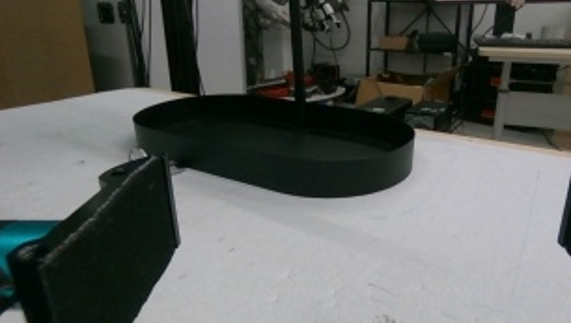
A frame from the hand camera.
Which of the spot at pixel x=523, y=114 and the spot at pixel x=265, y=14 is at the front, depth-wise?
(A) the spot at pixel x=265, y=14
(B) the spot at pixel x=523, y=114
(B) the spot at pixel x=523, y=114

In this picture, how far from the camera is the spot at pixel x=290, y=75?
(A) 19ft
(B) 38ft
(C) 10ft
(C) 10ft

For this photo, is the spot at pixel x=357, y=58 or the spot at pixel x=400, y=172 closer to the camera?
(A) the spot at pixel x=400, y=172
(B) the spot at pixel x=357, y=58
(A) the spot at pixel x=400, y=172

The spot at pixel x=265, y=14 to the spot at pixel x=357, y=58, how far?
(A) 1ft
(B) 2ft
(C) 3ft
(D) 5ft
(C) 3ft

